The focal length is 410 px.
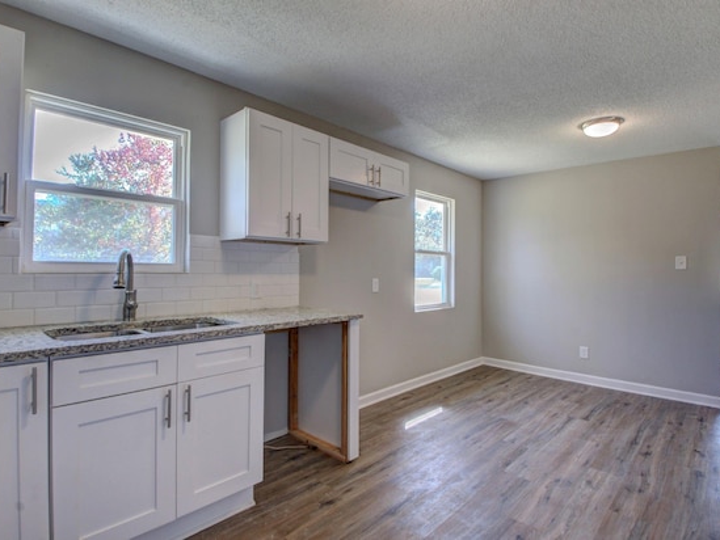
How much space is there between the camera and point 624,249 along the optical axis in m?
4.19

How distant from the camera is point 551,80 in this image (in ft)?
8.31

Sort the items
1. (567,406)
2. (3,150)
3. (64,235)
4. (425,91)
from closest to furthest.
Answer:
(3,150) → (64,235) → (425,91) → (567,406)

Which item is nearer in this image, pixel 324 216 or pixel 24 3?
pixel 24 3

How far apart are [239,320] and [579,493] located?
2080 millimetres

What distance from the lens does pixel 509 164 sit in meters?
4.46

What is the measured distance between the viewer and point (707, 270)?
12.3ft

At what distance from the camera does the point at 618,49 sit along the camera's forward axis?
2166 millimetres

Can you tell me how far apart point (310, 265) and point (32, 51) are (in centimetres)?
196

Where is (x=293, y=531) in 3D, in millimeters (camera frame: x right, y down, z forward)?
(-311, 1216, 1921)

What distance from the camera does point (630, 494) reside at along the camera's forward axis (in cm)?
224

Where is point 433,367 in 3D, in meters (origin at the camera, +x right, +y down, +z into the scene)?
(0.78, 1.04, 4.39)

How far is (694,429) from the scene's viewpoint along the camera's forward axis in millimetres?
3164

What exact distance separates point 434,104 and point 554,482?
251cm

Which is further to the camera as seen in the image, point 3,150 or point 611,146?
point 611,146

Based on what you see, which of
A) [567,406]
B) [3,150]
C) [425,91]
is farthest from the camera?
[567,406]

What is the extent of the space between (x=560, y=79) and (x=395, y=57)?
105 centimetres

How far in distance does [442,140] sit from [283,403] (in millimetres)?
2576

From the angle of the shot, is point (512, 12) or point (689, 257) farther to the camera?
point (689, 257)

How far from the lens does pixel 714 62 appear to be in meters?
2.28

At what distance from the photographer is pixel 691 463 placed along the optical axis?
260 centimetres

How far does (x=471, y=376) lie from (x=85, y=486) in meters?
3.81

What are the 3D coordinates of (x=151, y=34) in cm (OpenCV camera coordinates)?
(-107, -121, 212)
